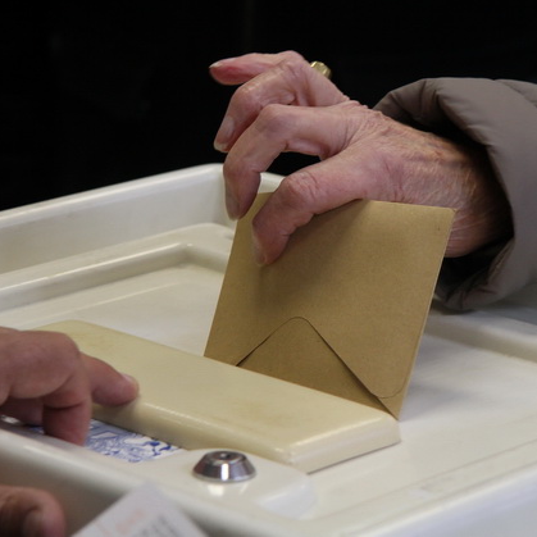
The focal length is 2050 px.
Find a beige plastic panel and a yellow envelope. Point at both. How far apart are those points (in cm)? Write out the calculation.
Beige plastic panel: at (231, 405), depth ≈ 82.2 cm
Yellow envelope: at (335, 300), depth ≈ 88.6 cm
Difference in the image plane ≈ 5.6 cm
Depth difference = 88.6 − 82.2 = 6.4 cm
Straight-line distance = √(difference in the image plane² + depth difference²) = √(5.6² + 6.4²) = 8.5 cm
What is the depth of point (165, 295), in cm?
100.7
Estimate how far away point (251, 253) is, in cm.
92.4
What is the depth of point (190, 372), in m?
0.860
